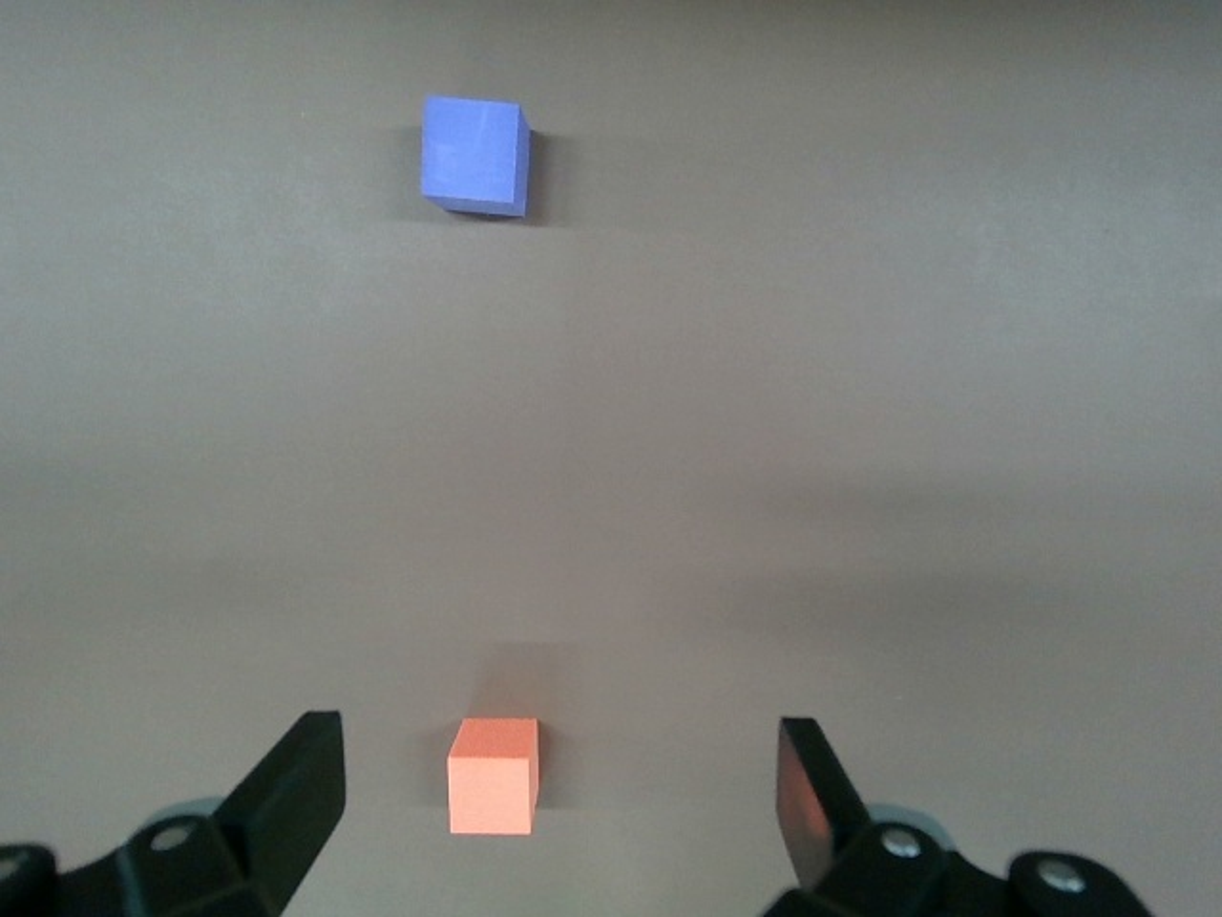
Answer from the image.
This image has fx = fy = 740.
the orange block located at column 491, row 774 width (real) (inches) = 2.7
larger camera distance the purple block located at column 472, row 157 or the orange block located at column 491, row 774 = orange block
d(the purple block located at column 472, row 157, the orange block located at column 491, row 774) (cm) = 43.2
